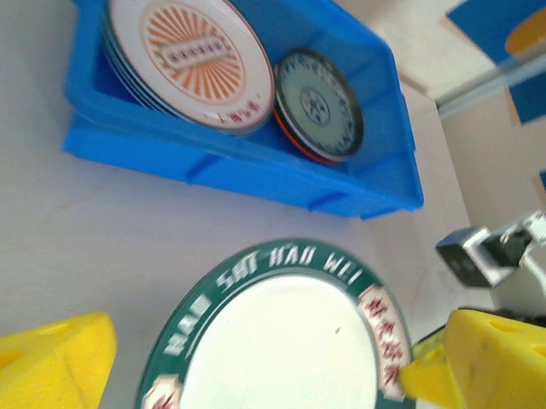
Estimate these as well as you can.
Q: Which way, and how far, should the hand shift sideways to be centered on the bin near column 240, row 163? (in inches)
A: The lateral shift required before the jaws line up with the bin near column 240, row 163 is 1.1 inches to the left.
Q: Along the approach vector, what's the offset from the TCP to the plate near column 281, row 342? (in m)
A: The axial distance from the jaws to the plate near column 281, row 342 is 0.077 meters.
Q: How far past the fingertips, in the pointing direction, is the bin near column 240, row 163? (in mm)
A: The fingertips would draw even with the bin near column 240, row 163 after a forward move of 180 millimeters.
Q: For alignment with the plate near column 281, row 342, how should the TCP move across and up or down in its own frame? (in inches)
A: In the gripper's own frame, pointing the fingers straight at the plate near column 281, row 342 calls for a shift of 0.1 inches to the right and 3.6 inches down.
